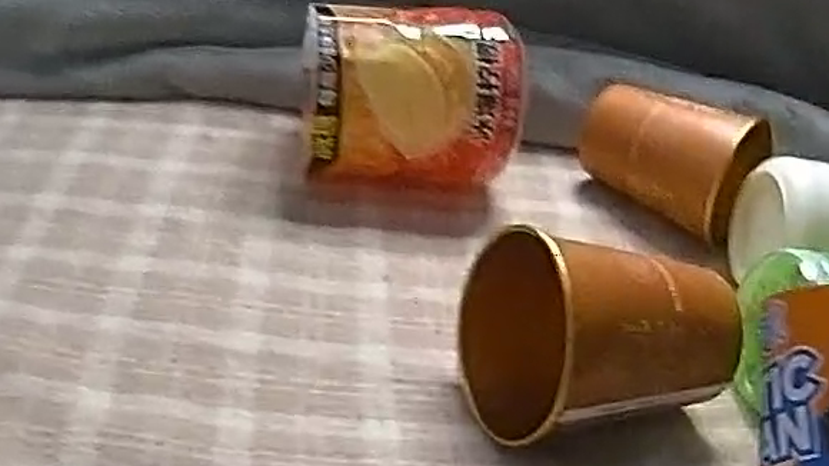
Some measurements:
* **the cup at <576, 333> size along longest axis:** 4 in.
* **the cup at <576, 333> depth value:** 10 in.
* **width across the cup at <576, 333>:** 2 in.
